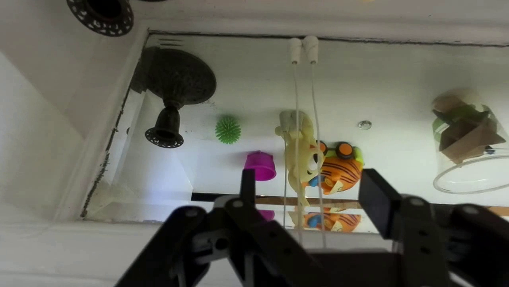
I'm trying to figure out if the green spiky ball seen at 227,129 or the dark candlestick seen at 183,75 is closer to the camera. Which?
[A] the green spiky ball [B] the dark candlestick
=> B
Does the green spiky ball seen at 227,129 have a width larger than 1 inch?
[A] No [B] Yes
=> B
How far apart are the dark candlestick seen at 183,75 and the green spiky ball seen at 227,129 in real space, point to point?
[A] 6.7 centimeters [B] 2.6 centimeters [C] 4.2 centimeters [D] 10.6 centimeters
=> D
